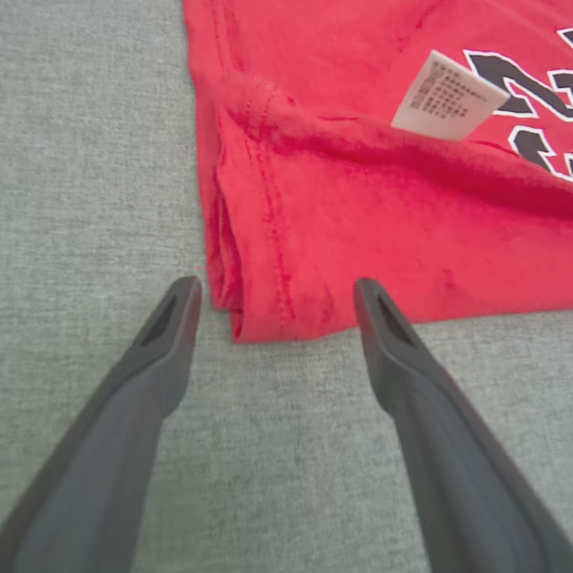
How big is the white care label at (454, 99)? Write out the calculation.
Physical size ≈ 2.6 cm
Opposite edges: (433, 137), (471, 72)
Size in the image = √((471 − 433)² + (137 − 72)²) = 75 px
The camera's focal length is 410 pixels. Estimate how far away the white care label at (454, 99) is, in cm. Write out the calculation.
Distance from the camera = focal length × physical size ÷ size in the image = 410 × 2.6 ÷ 75 = 14.2 cm
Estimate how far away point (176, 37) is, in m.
0.161
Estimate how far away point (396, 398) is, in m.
0.078
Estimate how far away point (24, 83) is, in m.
0.136
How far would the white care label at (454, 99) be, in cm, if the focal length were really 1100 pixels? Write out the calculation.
Distance from the camera = focal length × physical size ÷ size in the image = 1100 × 2.6 ÷ 75 = 38.1 cm
